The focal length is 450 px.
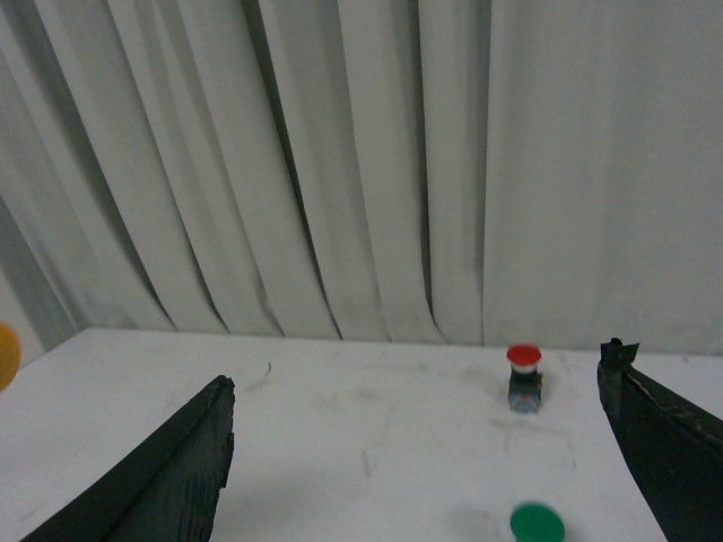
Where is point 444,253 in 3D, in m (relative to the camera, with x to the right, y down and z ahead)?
(0.106, -0.030, 0.579)

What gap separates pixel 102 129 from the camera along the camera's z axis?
64.6 centimetres

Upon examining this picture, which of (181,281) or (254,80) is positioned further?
(181,281)

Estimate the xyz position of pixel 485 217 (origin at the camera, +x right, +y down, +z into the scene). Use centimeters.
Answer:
(14.6, -7.0, 53.3)

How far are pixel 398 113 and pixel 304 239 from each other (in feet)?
0.777

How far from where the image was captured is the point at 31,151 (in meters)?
0.746

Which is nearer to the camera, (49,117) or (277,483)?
(277,483)

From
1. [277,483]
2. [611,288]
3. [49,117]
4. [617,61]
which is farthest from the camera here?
[49,117]

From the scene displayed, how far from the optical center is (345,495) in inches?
18.52

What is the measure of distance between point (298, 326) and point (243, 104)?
360 mm

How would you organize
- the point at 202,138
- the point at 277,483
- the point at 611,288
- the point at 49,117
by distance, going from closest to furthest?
the point at 277,483
the point at 611,288
the point at 202,138
the point at 49,117

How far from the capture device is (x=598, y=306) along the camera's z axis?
0.558 meters

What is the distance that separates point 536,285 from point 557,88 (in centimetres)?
23.4

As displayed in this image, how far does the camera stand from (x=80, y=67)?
1.982 feet

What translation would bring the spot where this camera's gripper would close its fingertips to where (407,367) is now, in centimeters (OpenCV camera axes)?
(5.7, 10.9, 54.8)

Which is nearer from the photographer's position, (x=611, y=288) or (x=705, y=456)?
(x=705, y=456)

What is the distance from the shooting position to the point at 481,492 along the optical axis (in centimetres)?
44.3

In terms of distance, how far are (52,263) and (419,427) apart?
0.790 meters

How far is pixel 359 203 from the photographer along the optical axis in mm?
599

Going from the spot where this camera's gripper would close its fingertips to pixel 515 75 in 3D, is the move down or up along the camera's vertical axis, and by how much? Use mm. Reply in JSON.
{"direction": "up", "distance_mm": 225}

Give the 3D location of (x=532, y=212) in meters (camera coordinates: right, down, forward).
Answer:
(0.196, -0.073, 0.515)

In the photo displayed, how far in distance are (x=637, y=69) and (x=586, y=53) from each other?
0.159 feet

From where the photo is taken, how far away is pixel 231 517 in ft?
1.537

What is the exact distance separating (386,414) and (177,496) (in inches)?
20.28

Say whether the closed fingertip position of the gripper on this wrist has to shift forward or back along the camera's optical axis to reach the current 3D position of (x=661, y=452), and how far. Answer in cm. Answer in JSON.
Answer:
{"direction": "back", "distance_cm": 1.9}

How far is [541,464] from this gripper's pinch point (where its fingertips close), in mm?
437

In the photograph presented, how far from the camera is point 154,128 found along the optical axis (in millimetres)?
628
